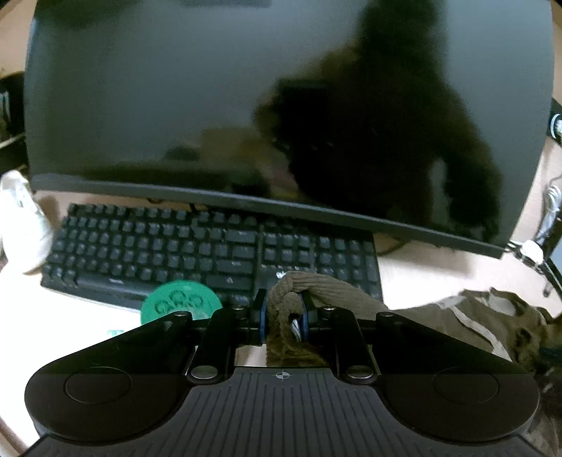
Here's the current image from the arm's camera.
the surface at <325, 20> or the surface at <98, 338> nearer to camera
surface at <325, 20>
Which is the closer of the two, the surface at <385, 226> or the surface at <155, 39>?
surface at <155, 39>
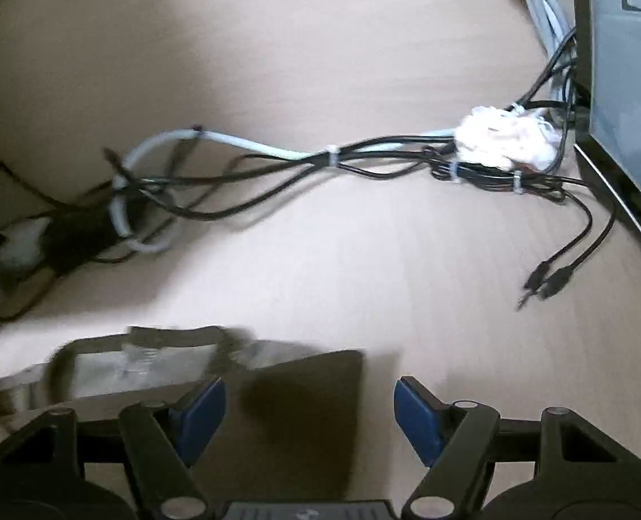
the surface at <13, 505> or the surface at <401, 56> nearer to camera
surface at <13, 505>
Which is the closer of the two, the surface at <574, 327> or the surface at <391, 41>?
surface at <574, 327>
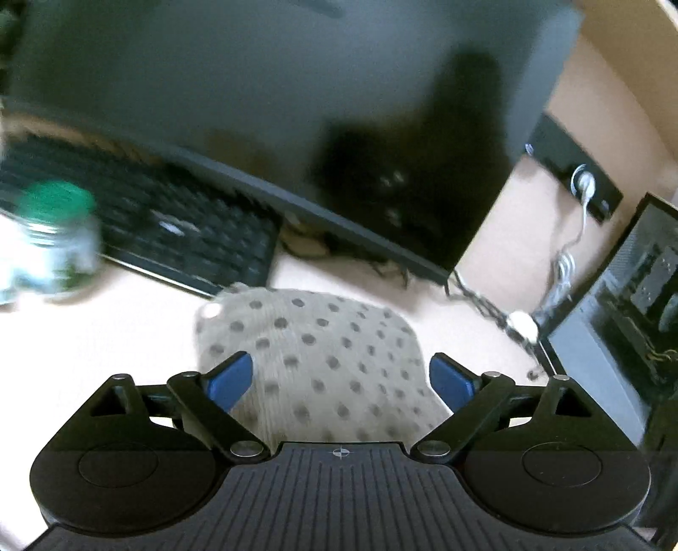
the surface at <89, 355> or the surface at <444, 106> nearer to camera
surface at <89, 355>
